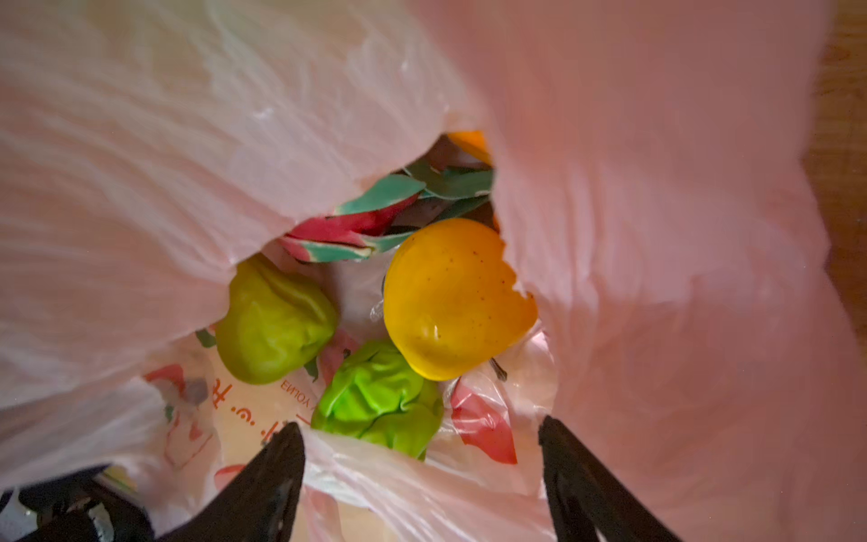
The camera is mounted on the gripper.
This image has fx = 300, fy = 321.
[request] If I poke the right side of the green fruit @ x=278, y=326, as seen in the image, does it move closer to the yellow fruit @ x=459, y=315?
[reply] no
[request] Printed on a clear overhead transparency and flipped over, which side of the yellow fruit @ x=459, y=315 would the green fruit @ x=278, y=326 show up on, right or left?
[reply] right
